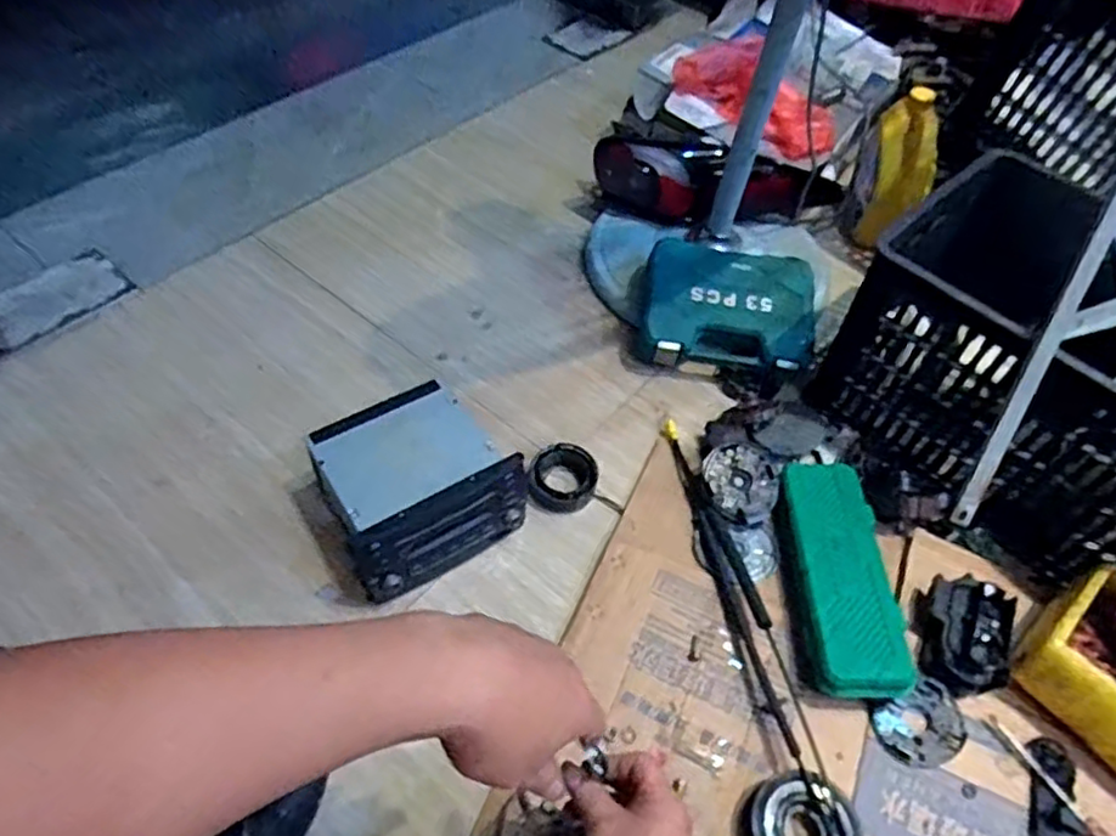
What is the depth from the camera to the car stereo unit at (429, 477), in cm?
87.7
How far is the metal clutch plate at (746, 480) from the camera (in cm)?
93.9
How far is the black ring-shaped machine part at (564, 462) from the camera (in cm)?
95.0
